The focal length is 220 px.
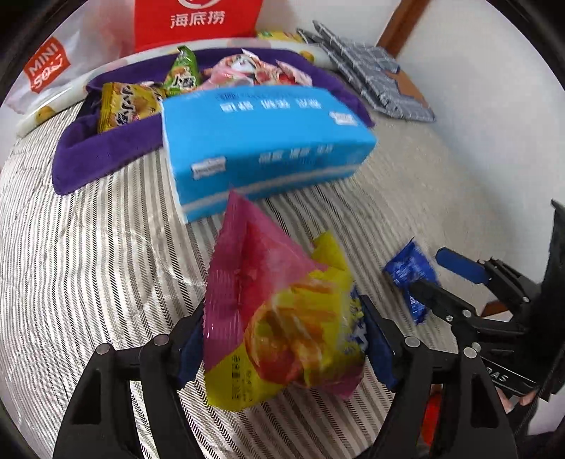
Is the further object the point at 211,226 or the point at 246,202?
the point at 211,226

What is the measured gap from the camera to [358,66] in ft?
0.94

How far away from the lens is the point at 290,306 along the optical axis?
8.0 centimetres

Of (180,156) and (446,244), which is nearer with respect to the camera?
(180,156)

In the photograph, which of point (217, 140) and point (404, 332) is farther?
point (404, 332)

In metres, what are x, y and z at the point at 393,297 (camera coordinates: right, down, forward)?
(0.087, 0.046, 0.159)

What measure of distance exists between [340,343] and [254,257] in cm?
5.2

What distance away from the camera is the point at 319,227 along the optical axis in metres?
0.17

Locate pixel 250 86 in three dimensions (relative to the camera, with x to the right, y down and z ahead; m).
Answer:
(-0.029, -0.123, 0.140)

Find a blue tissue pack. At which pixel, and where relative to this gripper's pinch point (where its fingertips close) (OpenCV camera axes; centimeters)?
(261, 145), offset (-1.4, -8.8, -1.6)

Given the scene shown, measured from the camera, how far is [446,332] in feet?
0.52

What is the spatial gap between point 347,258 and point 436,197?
0.19 meters

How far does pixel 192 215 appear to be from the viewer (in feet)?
0.45

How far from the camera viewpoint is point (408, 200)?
218mm

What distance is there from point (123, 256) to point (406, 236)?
24.3 centimetres

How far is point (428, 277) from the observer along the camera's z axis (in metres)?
0.16

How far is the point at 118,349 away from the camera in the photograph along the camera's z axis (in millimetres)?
93

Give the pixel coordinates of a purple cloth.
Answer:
(106, 152)

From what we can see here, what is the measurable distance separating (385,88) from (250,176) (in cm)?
39.7
